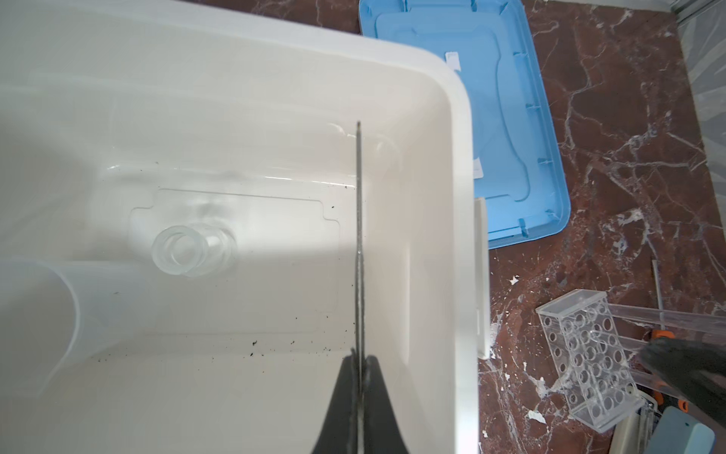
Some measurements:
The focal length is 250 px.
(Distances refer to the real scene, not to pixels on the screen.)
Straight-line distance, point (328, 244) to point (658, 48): 640 mm.
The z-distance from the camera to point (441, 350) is 143 mm.
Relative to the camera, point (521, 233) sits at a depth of 337 mm.
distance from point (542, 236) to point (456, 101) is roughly 269 mm
